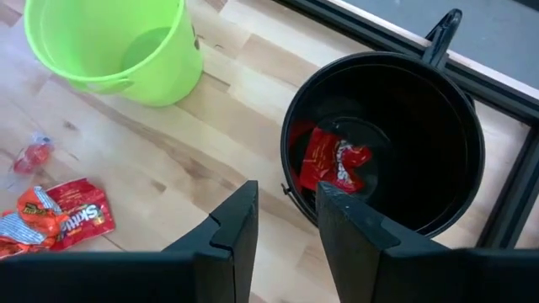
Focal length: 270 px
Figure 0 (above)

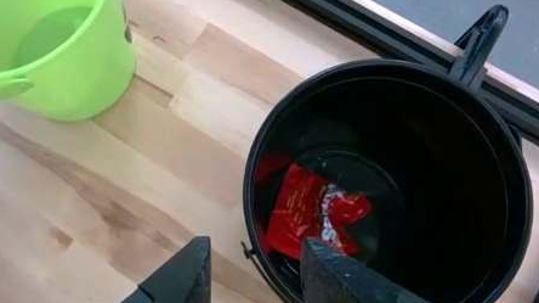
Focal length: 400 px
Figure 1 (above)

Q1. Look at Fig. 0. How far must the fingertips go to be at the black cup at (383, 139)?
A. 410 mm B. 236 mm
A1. B

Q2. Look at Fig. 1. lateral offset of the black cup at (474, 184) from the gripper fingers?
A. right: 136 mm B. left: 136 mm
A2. A

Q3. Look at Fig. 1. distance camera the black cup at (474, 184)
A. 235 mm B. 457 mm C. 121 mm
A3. A

